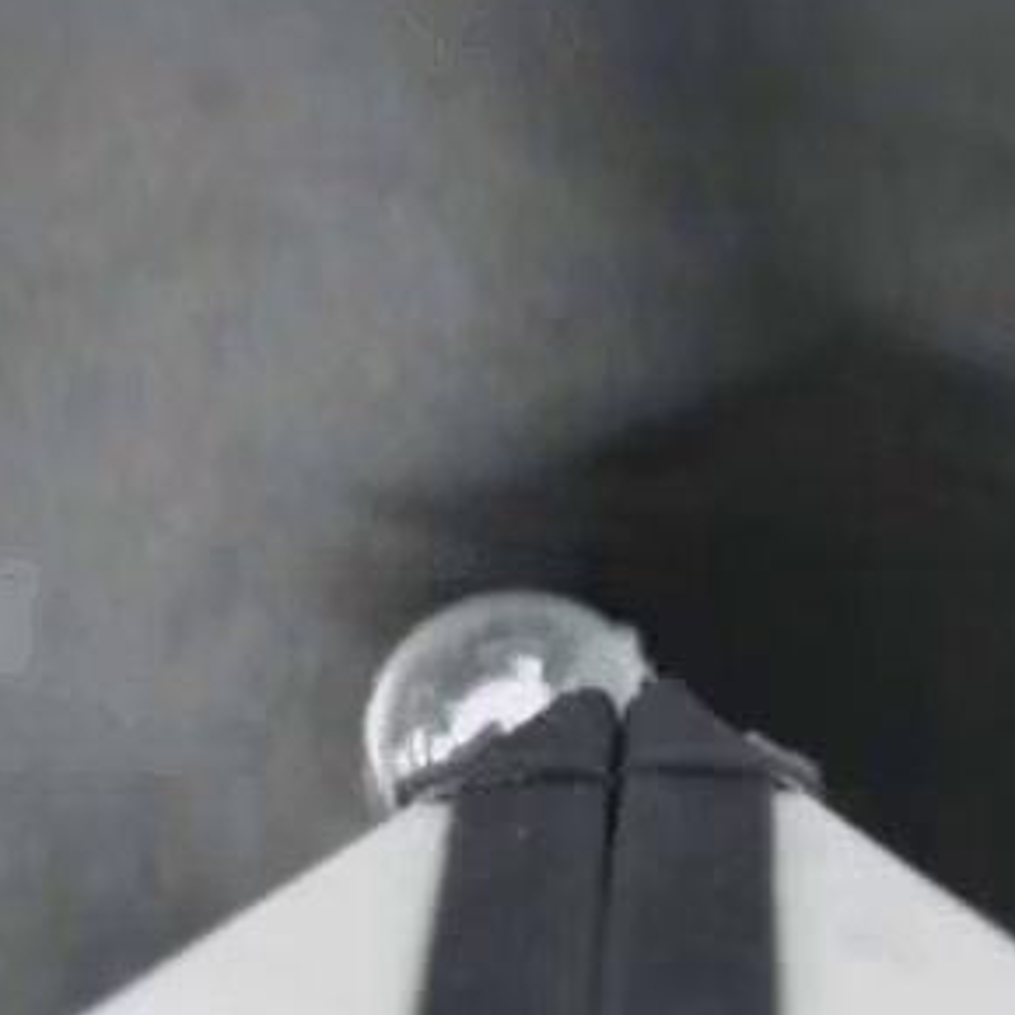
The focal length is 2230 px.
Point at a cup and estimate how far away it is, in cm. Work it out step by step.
Location: (481, 673)
Edge pixels: (361, 733), (614, 623)
Size in pixels = √((614 - 361)² + (733 - 623)²) = 276 px
Real size ≈ 4.7 cm
Depth = focal length · real size / size in pixels = 2230 · 4.7 / 276 = 38.0 cm
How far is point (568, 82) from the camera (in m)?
0.444
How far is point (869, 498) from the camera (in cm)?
39.5
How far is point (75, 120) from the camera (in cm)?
44.5
